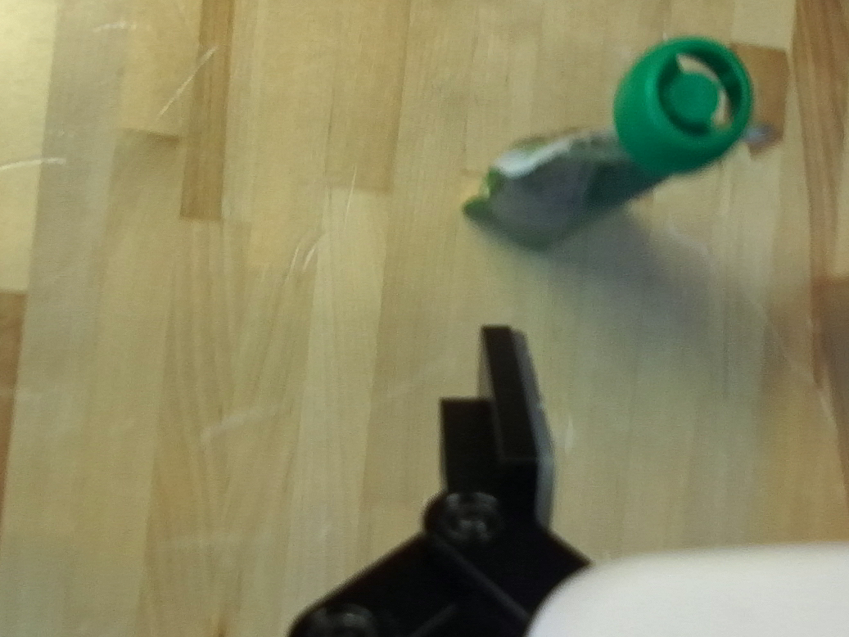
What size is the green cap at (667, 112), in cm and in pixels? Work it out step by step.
Actual size: about 3.4 cm
Opposite edges: (620, 141), (744, 68)
Size in pixels = sqrt((744 - 620)^2 + (141 - 68)^2) = 144 px
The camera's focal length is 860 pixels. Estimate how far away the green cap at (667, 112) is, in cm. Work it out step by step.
Depth = focal length * actual size / size in pixels = 860 * 3.4 / 144 = 20.3 cm
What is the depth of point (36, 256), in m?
0.343
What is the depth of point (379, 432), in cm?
35.7
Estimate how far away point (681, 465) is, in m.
0.371
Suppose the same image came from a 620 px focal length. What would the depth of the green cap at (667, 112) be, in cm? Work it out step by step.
Depth = focal length * actual size / size in pixels = 620 * 3.4 / 144 = 14.6 cm
